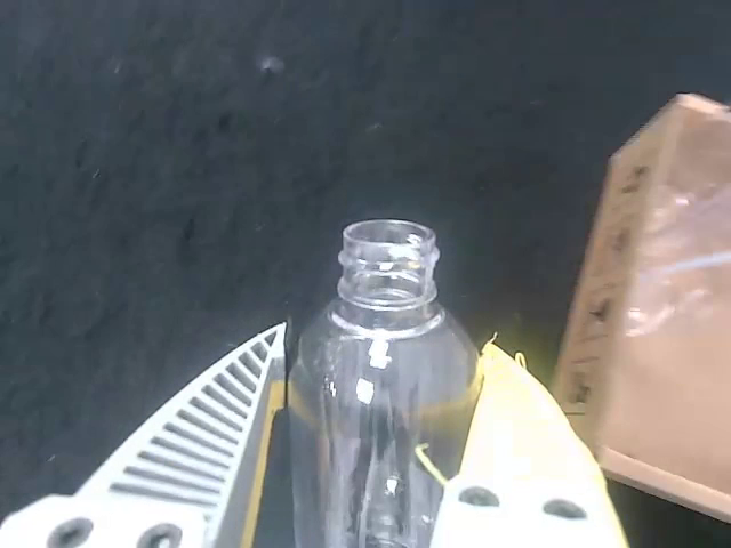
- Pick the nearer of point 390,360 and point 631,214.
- Point 390,360
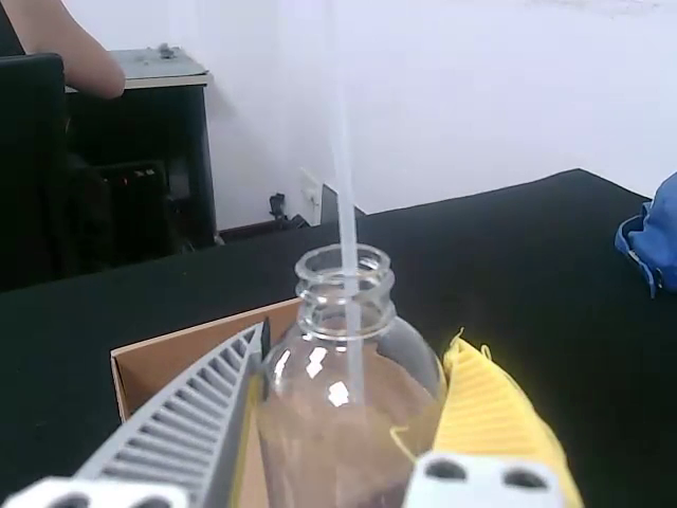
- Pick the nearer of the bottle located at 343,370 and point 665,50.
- The bottle located at 343,370
